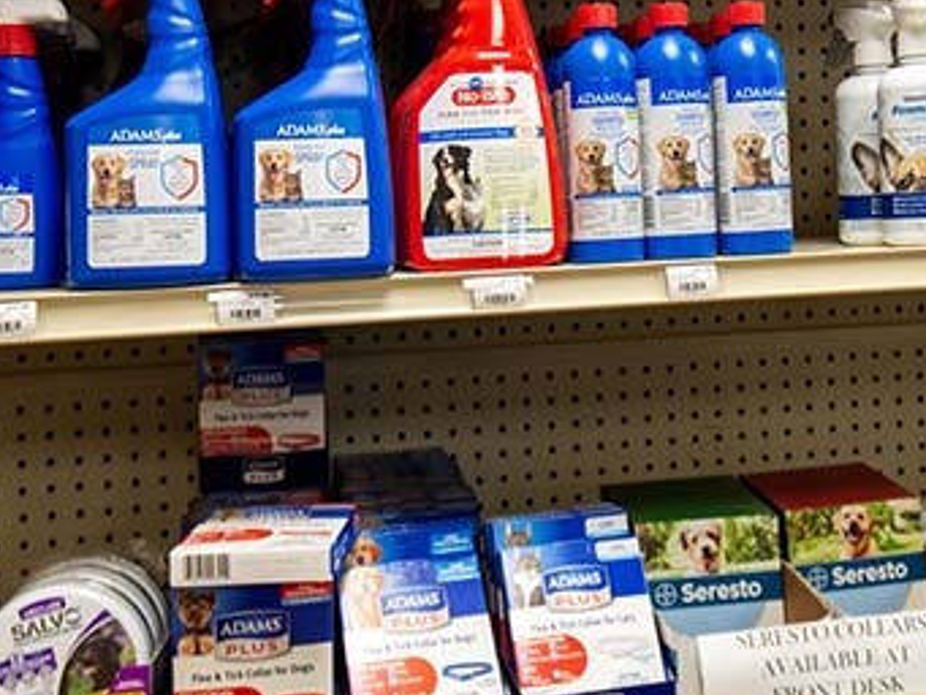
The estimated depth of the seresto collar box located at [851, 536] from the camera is 140 cm.
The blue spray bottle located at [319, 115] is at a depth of 122 cm.
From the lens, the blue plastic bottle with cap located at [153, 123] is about 121 cm away.
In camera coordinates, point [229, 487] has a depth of 137 cm.
